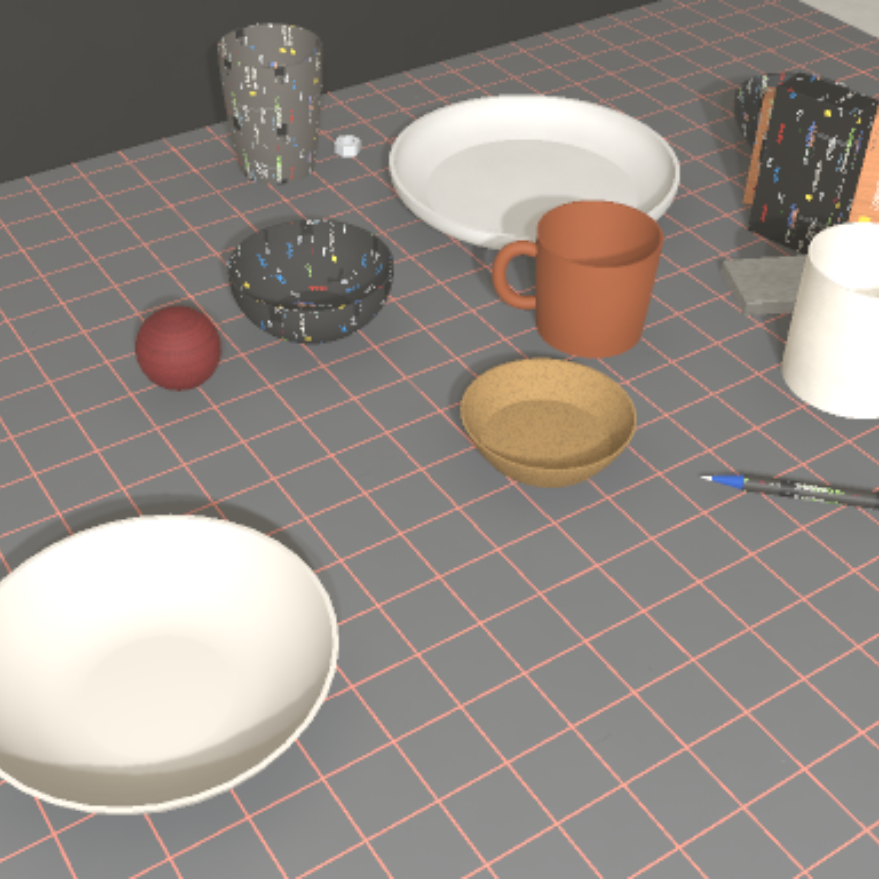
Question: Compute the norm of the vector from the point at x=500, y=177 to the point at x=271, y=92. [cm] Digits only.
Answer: 20.4

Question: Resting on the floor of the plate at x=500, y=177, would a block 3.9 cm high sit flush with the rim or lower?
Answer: No

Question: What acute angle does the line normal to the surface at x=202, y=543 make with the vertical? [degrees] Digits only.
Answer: 54

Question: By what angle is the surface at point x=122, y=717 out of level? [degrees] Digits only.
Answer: 0

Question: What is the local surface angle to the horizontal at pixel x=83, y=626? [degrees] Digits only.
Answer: 29

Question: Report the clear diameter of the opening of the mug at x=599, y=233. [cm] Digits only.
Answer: 8.3

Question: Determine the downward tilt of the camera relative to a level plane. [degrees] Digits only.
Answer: 41

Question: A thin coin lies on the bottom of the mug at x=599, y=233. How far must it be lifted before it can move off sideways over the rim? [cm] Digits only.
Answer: 7.5

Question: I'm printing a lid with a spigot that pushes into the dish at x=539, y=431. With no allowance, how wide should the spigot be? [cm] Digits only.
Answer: 10.8

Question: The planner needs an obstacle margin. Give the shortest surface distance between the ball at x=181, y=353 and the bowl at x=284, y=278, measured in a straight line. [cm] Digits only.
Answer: 2.4

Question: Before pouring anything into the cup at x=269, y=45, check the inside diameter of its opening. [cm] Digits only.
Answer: 8.0

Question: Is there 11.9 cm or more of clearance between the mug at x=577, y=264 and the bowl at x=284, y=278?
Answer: No

